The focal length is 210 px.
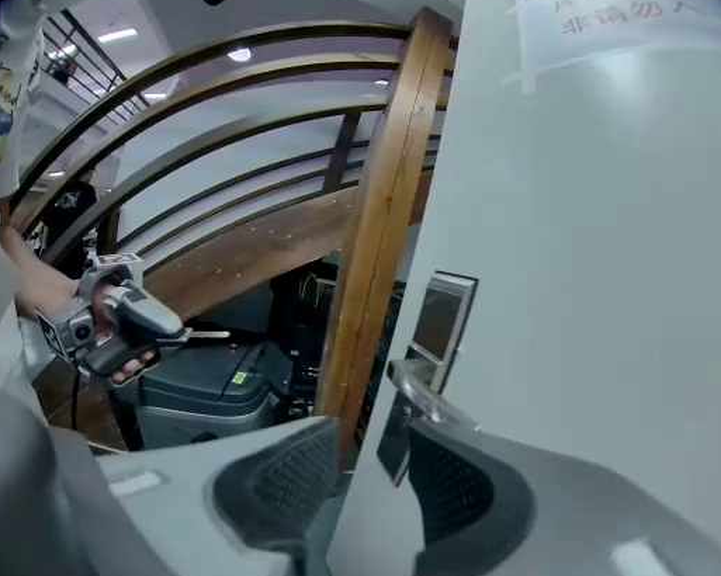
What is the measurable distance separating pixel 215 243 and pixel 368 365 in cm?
64.3

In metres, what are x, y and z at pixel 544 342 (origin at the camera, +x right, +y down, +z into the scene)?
(0.151, 0.041, 0.135)

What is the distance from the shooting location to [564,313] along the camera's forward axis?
0.125 meters

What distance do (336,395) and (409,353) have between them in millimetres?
506

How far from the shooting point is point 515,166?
0.182 metres

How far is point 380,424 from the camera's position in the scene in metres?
0.320

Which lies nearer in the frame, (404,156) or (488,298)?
(488,298)

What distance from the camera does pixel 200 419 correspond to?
493 millimetres

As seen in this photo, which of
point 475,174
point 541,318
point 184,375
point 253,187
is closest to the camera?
point 541,318

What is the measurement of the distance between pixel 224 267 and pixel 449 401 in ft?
2.336

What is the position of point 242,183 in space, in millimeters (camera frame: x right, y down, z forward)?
(-1018, -925, 1658)

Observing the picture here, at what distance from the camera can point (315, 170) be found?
1854 mm

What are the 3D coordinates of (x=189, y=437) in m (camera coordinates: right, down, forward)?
(-0.568, 0.462, 0.479)

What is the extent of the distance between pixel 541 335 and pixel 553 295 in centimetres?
3.4

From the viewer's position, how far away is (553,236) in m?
0.142

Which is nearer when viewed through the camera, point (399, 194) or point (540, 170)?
point (540, 170)

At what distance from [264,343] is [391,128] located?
3.085 feet

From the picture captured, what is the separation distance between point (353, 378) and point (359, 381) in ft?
0.087

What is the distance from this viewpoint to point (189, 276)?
591 millimetres

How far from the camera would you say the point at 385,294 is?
660mm

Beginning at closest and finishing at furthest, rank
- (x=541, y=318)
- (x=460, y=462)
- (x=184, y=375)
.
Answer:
(x=460, y=462) → (x=541, y=318) → (x=184, y=375)

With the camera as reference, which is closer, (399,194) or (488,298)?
(488,298)

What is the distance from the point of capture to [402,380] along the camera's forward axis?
20.5cm
